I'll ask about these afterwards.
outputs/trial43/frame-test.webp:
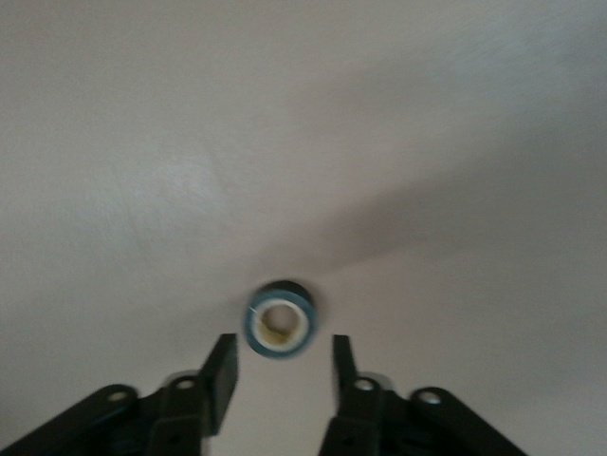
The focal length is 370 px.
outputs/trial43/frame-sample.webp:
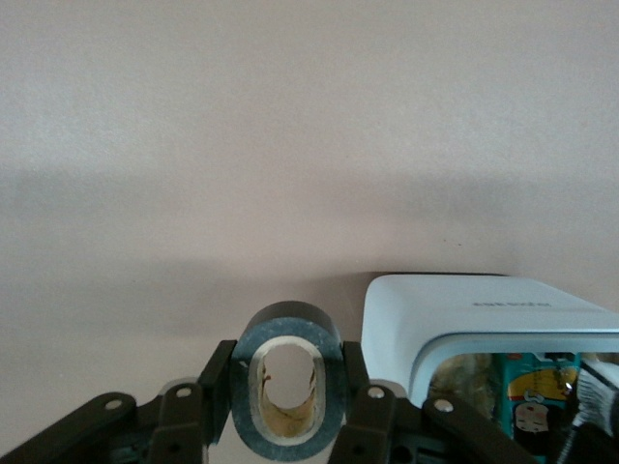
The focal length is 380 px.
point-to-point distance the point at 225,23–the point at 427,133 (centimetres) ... 15.8
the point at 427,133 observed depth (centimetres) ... 27.1
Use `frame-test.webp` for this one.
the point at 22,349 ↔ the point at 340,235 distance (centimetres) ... 26.3
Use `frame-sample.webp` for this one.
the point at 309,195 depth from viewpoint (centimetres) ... 27.2
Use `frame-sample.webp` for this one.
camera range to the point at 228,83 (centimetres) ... 25.3
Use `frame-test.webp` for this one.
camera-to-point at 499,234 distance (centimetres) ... 24.8
